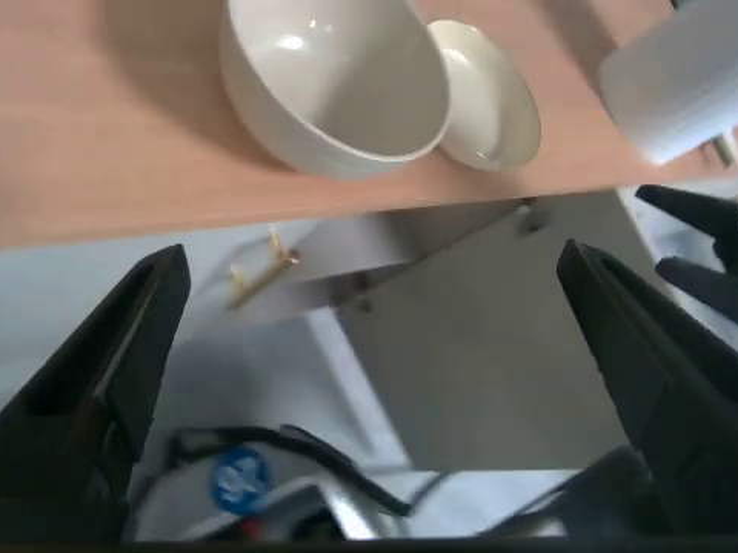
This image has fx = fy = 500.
Report the depth value at pixel [245, 530]. Give it in m.
=> 0.733
For this image, determine the depth of pixel [359, 331]. Give it in m.
=> 1.092
Could you estimate how far pixel [166, 218] is from the camera? Give it in m.
=> 0.253
Tell me the distance from the viewpoint to pixel [389, 344]. Give it in m.
=> 1.028
I need to know which is nearer the camera, pixel [363, 461] or pixel [212, 33].
=> pixel [212, 33]
Estimate the camera's range to pixel [552, 66]. Give it in m.
=> 0.566
Length of the straight line joining pixel [389, 344] and pixel [359, 331]? Give it in m.
=> 0.093
Not the pixel distance, the real one: how far is pixel [552, 66] from pixel [245, 530]? Give it in m.
=> 0.751
